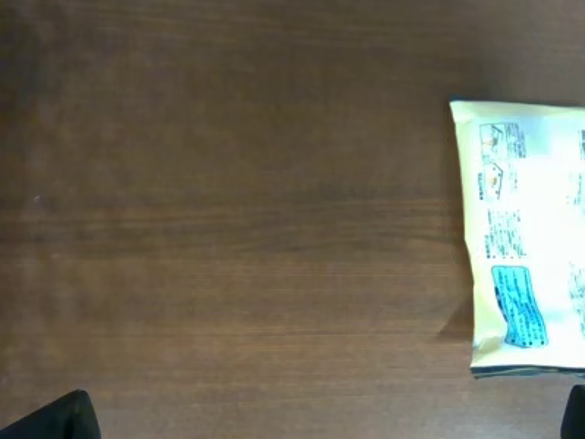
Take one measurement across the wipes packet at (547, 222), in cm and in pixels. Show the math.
Actual size ≈ 21.9 cm
Opposite edges: (538, 107), (559, 370)
Size in pixels = √((559 - 538)² + (370 - 107)²) = 264 px
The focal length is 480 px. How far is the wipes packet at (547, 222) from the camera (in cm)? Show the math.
Depth = focal length × actual size / size in pixels = 480 × 21.9 / 264 = 39.8 cm
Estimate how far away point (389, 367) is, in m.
0.36
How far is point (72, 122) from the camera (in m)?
0.36
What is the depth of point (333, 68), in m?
0.39
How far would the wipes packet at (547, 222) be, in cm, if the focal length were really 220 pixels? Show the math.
Depth = focal length × actual size / size in pixels = 220 × 21.9 / 264 = 18.2 cm
